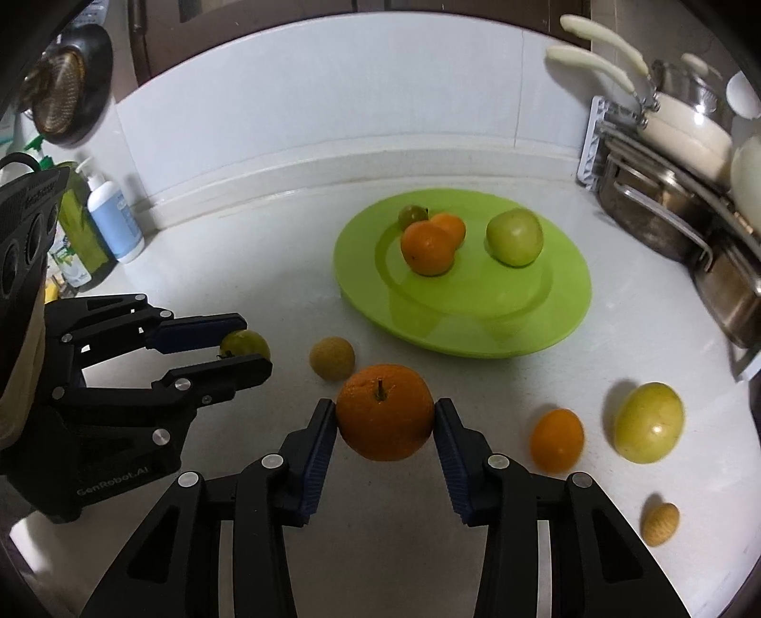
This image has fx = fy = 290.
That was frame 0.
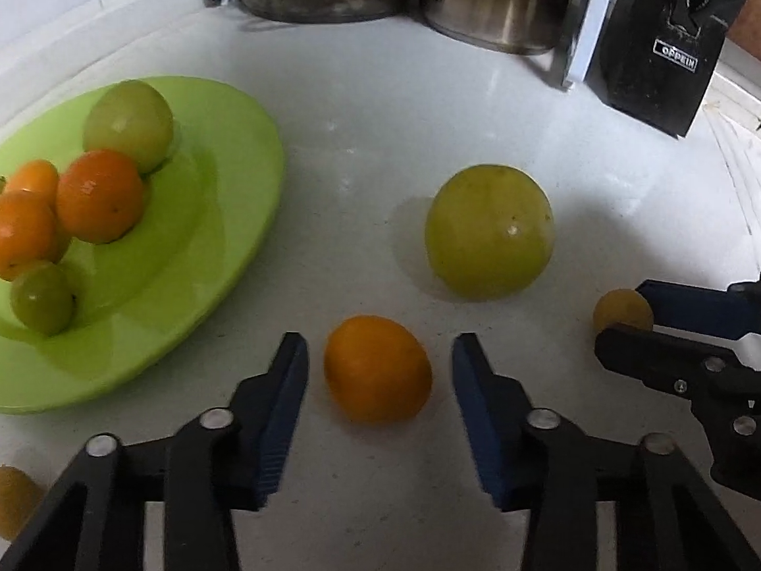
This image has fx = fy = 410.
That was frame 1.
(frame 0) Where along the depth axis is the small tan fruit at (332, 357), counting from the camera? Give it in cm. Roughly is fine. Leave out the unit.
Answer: 17
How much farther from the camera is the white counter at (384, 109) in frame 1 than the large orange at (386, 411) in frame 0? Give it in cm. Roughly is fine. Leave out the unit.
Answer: 15
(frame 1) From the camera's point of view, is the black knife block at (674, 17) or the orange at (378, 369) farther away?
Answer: black knife block
